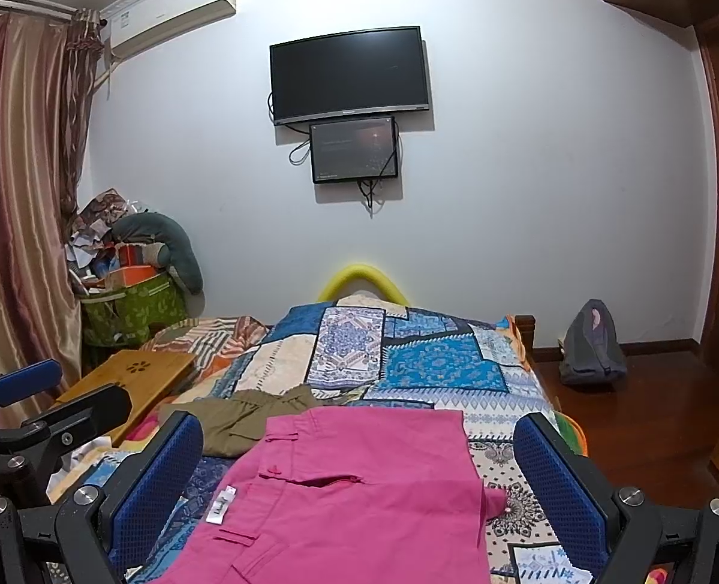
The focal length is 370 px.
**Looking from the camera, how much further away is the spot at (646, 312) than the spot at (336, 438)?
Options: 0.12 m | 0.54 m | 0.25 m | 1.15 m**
1.15 m

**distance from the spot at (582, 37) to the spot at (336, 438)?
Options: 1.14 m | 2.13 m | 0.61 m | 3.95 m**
2.13 m

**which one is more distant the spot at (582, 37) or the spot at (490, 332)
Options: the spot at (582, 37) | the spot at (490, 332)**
the spot at (582, 37)

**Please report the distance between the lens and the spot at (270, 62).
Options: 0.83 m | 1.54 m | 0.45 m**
1.54 m

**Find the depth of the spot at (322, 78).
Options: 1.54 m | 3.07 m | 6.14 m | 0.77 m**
1.54 m

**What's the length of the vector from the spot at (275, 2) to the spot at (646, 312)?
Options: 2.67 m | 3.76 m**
2.67 m

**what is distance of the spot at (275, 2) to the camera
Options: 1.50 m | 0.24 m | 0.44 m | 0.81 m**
1.50 m

